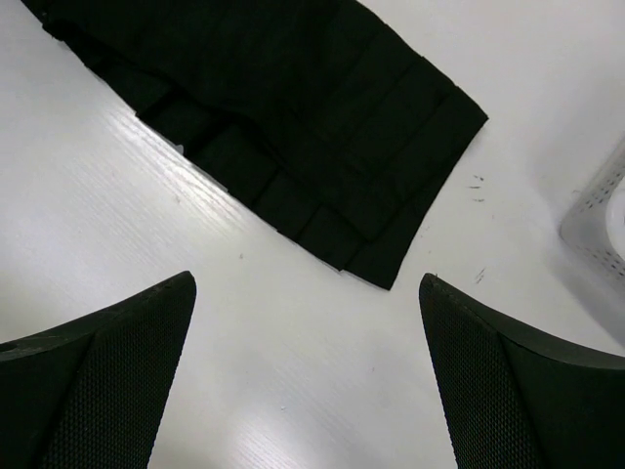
- the black fabric near (298, 100) distance (gripper tips) (m): 0.250
